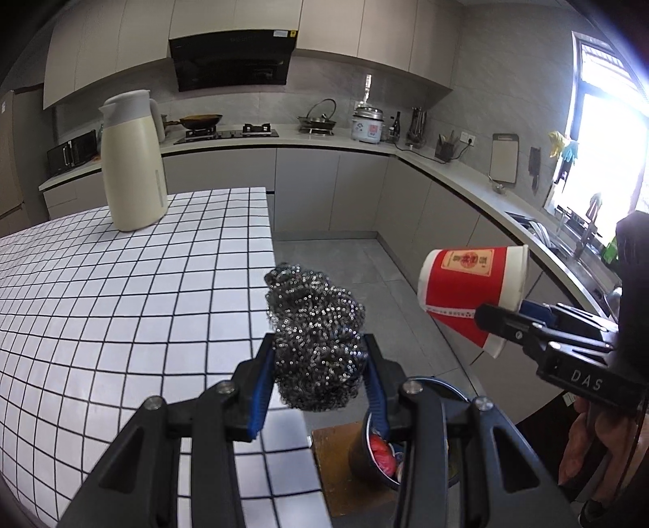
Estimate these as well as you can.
The cup is fixed in place; which horizontal direction should the brown board at x=337, y=467 be shifted to reach it?
[1] right
[2] left
[1]
Compared with the cream thermos jug, is the steel wool scourer farther from the camera or closer to it?
[1] closer
[2] farther
[1]
Quick one: in the image, is the cream thermos jug right of the cup or left of it?
[1] right
[2] left
[2]
Seen in the photo, is the steel wool scourer positioned left or right of the cup?
[1] left
[2] right
[1]
Thinking about the cream thermos jug, would the brown board at x=337, y=467 need to go farther away from the camera or closer to the camera to end up in the same spot?
[1] closer
[2] farther
[1]
To drag the cream thermos jug across to the cup, does it go up or down in the image?
[1] up
[2] down
[2]
